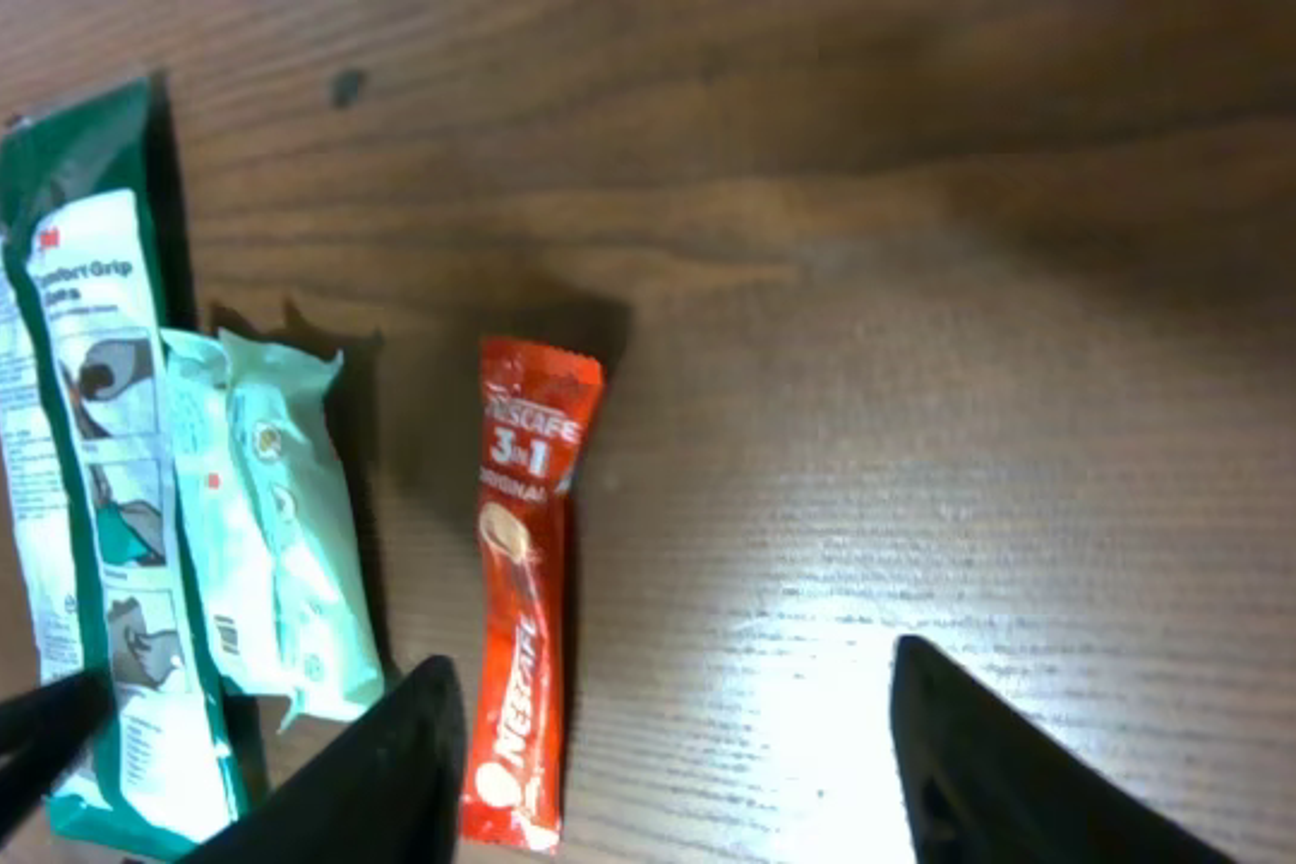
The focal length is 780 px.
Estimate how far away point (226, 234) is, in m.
0.270
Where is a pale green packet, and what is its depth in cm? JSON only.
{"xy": [258, 464], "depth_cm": 23.3}
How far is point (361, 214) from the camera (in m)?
0.242
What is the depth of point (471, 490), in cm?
23.4
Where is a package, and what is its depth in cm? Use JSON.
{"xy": [538, 380], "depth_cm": 19.5}
